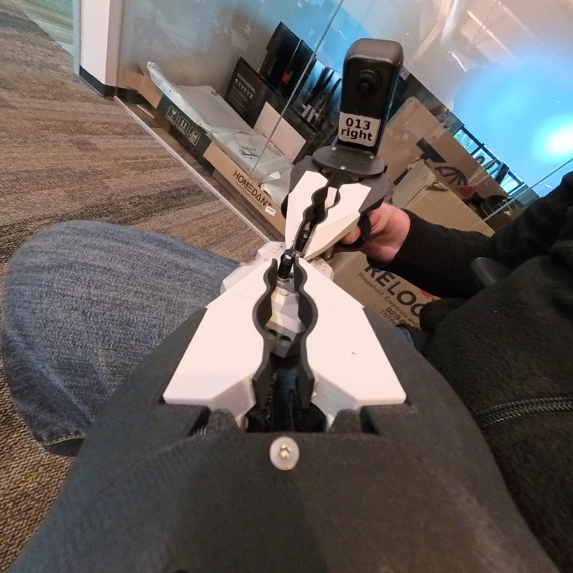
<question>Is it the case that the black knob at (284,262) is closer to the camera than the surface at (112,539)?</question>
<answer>No.</answer>
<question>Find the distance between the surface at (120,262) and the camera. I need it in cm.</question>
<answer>Roughly 15.7 cm.</answer>
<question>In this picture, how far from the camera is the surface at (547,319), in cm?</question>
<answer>Roughly 14.7 cm.</answer>
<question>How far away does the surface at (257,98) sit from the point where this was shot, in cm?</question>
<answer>Roughly 182.2 cm.</answer>
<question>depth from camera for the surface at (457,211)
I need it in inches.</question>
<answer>Roughly 41.1 in.</answer>
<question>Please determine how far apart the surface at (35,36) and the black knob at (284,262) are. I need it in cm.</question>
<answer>Roughly 228.5 cm.</answer>
